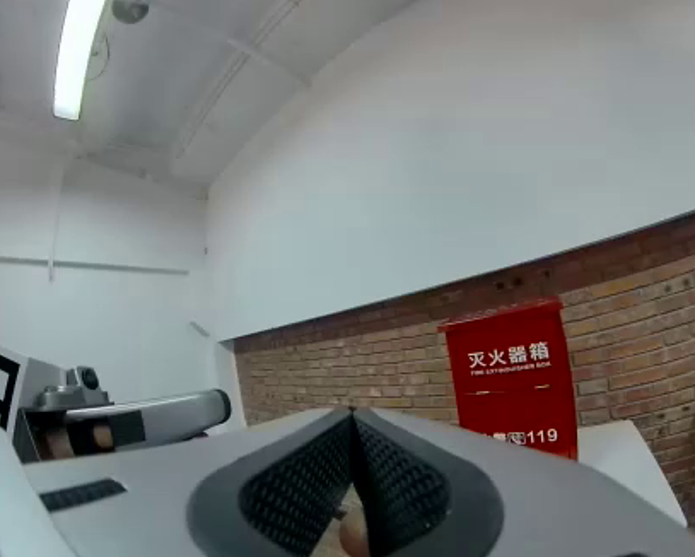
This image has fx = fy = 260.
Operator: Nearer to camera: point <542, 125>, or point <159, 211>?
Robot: Point <542, 125> is closer to the camera.
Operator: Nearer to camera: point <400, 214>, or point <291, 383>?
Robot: Point <400, 214> is closer to the camera.
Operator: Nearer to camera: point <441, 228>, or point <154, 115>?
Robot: Point <441, 228> is closer to the camera.
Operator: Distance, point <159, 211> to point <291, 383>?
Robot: They're about 2.11 metres apart.
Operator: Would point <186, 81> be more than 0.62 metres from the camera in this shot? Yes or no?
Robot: Yes
